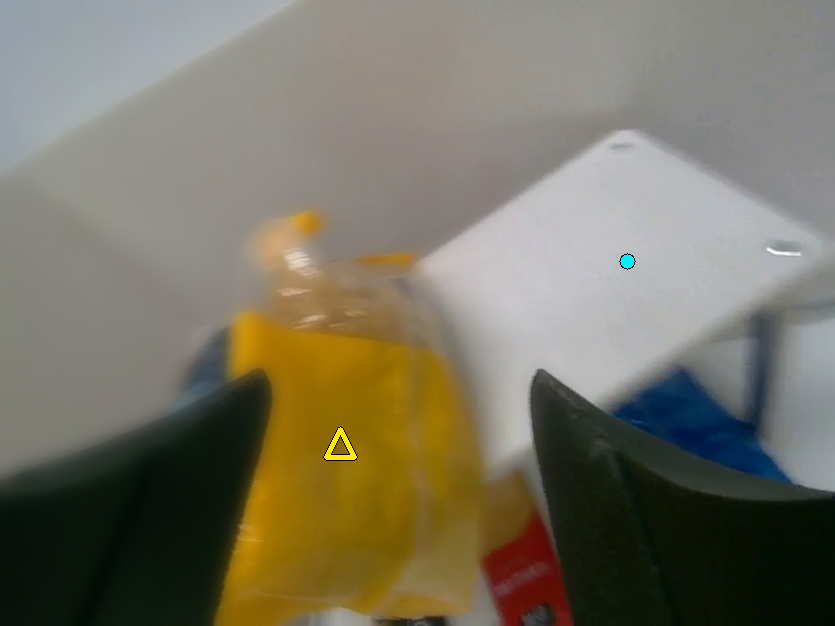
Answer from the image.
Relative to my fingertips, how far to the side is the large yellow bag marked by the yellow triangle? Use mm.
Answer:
left by 32
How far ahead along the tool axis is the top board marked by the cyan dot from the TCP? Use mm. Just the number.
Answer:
180
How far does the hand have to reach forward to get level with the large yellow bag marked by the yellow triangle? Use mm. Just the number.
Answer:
29
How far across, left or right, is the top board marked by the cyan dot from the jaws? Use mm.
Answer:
right by 153
